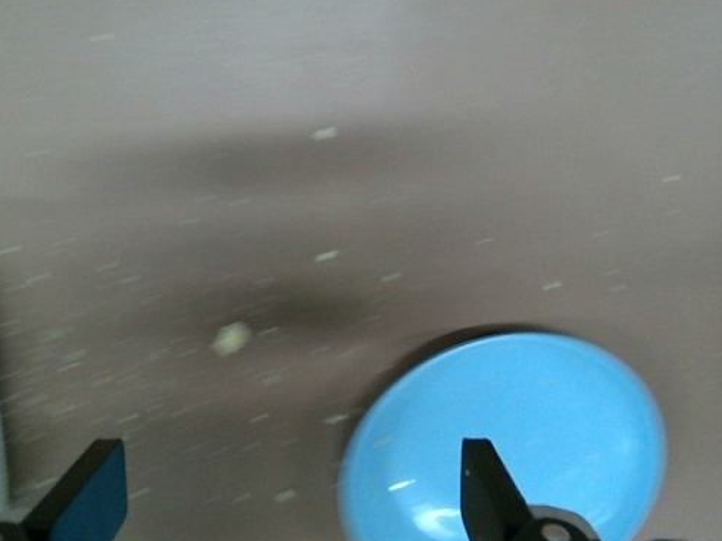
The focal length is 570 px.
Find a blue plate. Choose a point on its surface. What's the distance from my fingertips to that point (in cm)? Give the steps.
Where the fingertips would meet: pixel (295, 451), depth ≈ 16.4 cm
Blue plate: pixel (572, 421), depth ≈ 36.5 cm
Forward = object depth - fingertip depth = 36.5 - 16.4 = 20.1 cm
Right of the fingertips ≈ 16.6 cm
Down from the fingertips ≈ 5.7 cm
Distance = √(forward² + right² + down²) = √(20.1² + 16.6² + 5.7²) = 26.7 cm
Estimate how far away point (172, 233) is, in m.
0.323
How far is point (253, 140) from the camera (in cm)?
31.2
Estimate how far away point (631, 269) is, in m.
0.347
